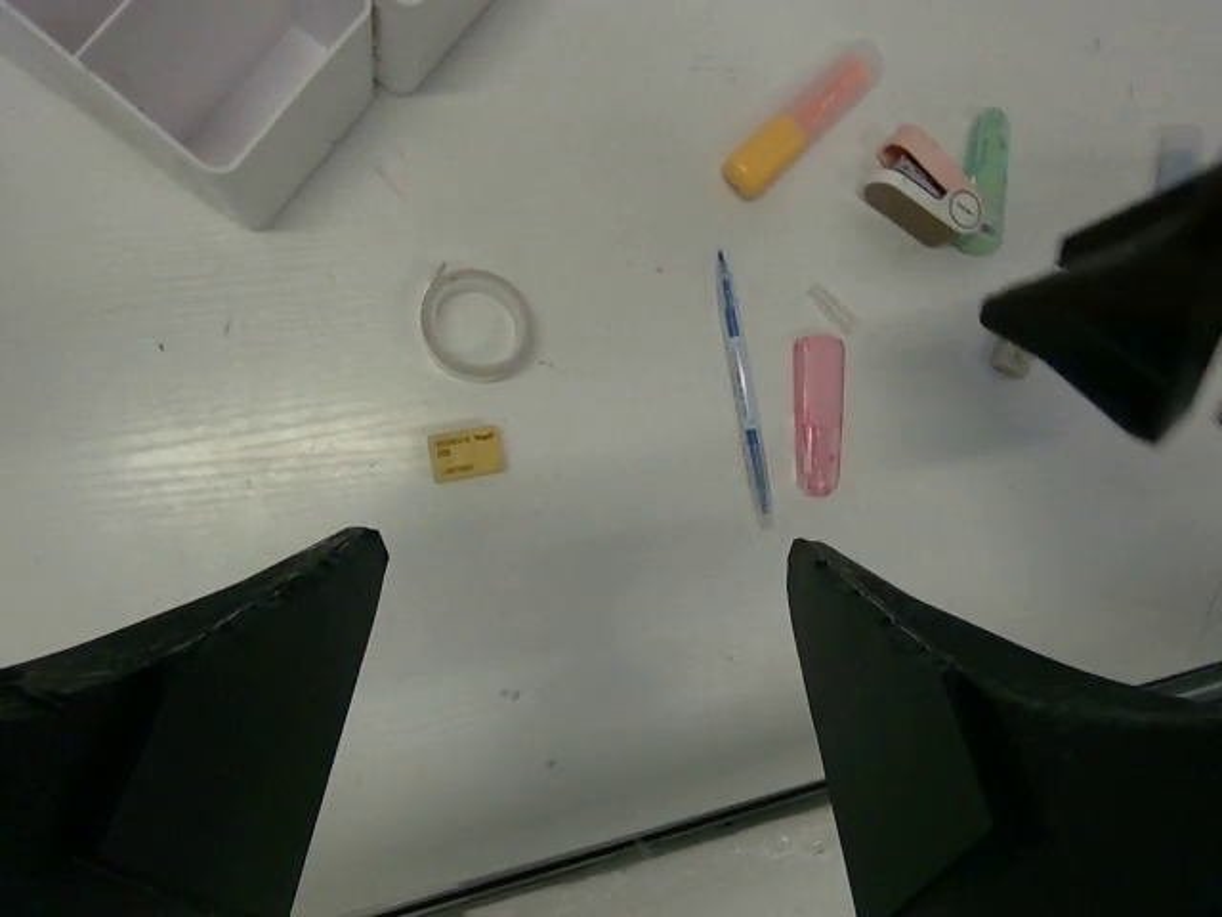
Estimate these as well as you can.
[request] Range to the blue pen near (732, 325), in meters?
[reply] 0.389 meters
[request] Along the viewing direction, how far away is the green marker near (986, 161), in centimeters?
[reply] 42.5 centimeters
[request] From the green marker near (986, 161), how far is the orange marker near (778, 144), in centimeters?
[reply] 13.6 centimeters
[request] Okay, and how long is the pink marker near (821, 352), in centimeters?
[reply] 8.5 centimeters
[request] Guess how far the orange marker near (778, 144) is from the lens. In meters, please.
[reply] 0.383 meters
